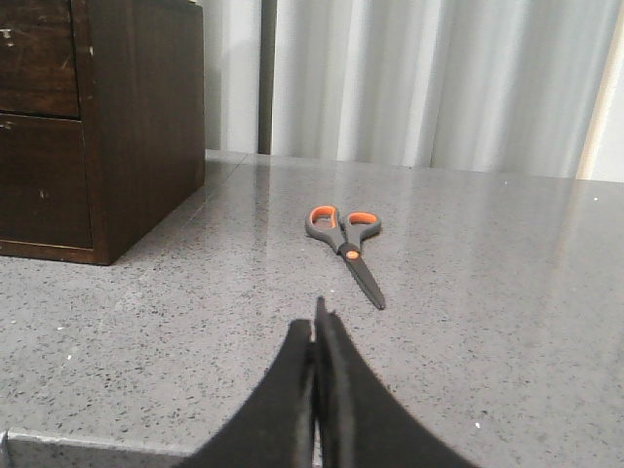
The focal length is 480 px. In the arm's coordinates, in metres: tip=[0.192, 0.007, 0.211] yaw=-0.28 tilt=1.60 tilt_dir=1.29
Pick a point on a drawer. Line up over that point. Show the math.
Drawer: pixel (44, 207)
Going straight down, the gripper lands: below the image
Offset right in the image ≈ -0.203 m
Offset up in the image ≈ 0.246 m
Image right, in the arm's axes = (cos(yaw), sin(yaw)) = (cos(-0.28), sin(-0.28)) = (0.961, -0.276)
Image up, in the arm's axes = (-sin(yaw), cos(yaw)) = (0.276, 0.961)
Move = offset right × image right + offset up × image up = -0.203 × (0.961, -0.276) + 0.246 × (0.276, 0.961) = (-0.127, 0.292) m
Target = tip + move = (0.192, 0.007) + (-0.127, 0.292) = (0.065, 0.299) m
Length of the move = √((-0.127)² + 0.292²) = 0.318 m
Lined up before the move (within 0.02 m)? 0.318 ≥ 0.02, so no
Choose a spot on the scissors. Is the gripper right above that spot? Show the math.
Scissors: pixel (345, 233)
Going straight down, the gripper lands: below the image
Offset right in the image ≈ 0.033 m
Offset up in the image ≈ 0.342 m
Image right, in the arm's axes = (cos(yaw), sin(yaw)) = (cos(-0.28), sin(-0.28)) = (0.961, -0.276)
Image up, in the arm's axes = (-sin(yaw), cos(yaw)) = (0.276, 0.961)
Move = offset right × image right + offset up × image up = 0.033 × (0.961, -0.276) + 0.342 × (0.276, 0.961) = (0.126, 0.320) m
Target = tip + move = (0.192, 0.007) + (0.126, 0.320) = (0.318, 0.327) m
Length of the move = √(0.126² + 0.320²) = 0.344 m
Lined up (within 0.02 m)? 0.344 ≥ 0.02, so no
